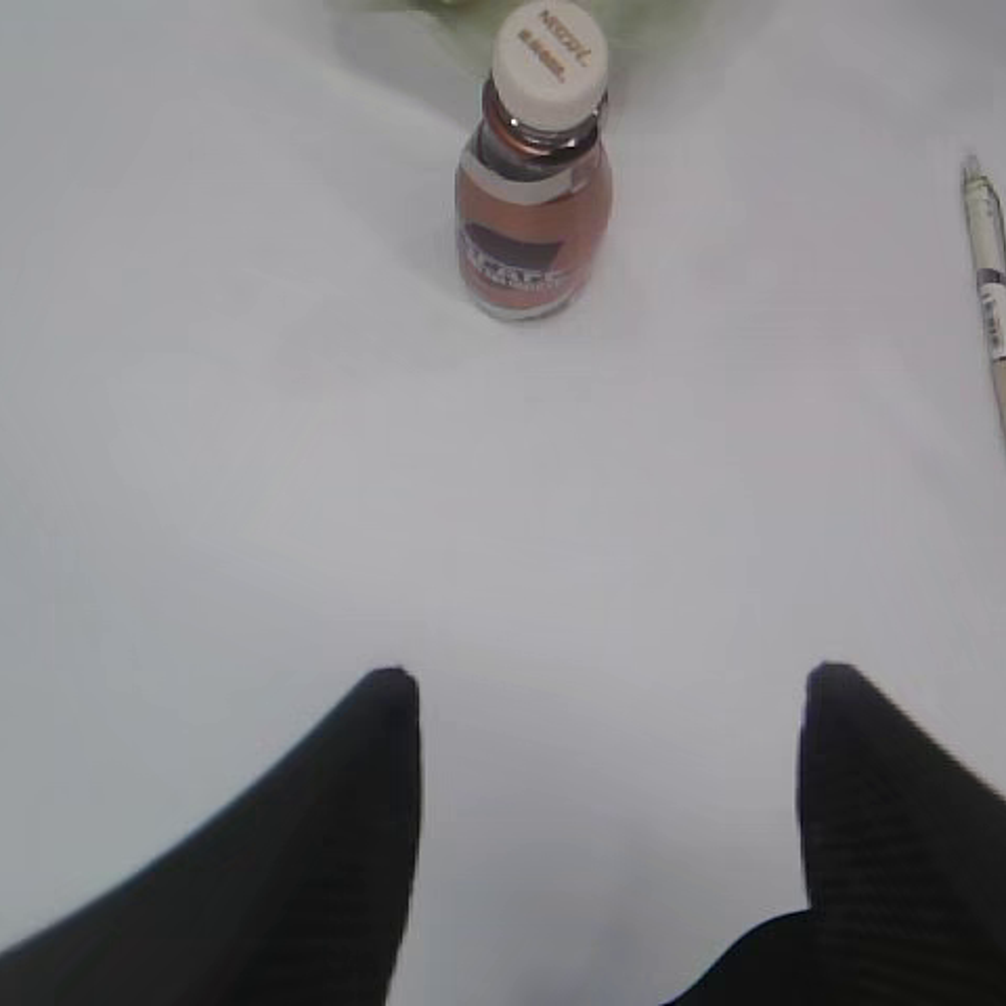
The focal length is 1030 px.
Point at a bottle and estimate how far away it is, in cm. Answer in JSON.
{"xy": [533, 177], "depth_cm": 32.3}
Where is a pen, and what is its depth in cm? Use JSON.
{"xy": [983, 219], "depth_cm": 46.8}
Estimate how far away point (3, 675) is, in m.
0.398
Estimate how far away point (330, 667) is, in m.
0.412
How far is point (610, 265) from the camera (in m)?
0.450
